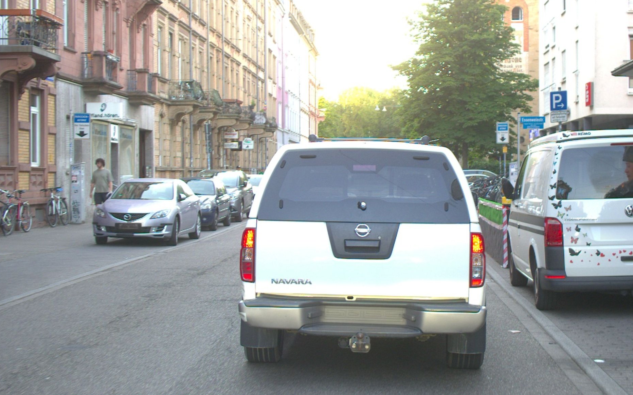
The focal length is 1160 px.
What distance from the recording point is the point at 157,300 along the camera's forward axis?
13.9 meters

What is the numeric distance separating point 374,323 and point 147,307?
571cm

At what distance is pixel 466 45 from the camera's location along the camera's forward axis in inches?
2435

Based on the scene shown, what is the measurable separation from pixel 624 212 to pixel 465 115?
163 ft

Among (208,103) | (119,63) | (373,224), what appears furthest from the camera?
(208,103)

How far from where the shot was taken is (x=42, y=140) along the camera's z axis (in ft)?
101

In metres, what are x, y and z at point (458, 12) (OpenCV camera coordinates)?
(7.49, -9.70, 61.36)

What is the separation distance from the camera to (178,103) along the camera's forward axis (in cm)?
4885

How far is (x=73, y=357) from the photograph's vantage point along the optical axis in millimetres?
9700

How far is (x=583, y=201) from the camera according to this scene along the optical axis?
1231cm

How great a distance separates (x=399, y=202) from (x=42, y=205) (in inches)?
820

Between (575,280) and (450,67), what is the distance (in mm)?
49466

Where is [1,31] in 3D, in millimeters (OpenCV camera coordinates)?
(-7427, -3897, 27452)

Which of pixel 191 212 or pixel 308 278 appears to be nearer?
pixel 308 278

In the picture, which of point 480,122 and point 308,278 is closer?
point 308,278

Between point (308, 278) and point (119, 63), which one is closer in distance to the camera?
point (308, 278)

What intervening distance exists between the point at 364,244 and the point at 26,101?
902 inches

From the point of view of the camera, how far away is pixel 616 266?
1216 centimetres

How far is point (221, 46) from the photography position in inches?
2394

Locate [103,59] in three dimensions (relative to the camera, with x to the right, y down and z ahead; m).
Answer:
(-6.74, -4.34, 36.83)

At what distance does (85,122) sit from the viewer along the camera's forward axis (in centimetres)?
3303

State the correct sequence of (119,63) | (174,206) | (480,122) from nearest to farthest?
1. (174,206)
2. (119,63)
3. (480,122)

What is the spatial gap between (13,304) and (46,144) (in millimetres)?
18675
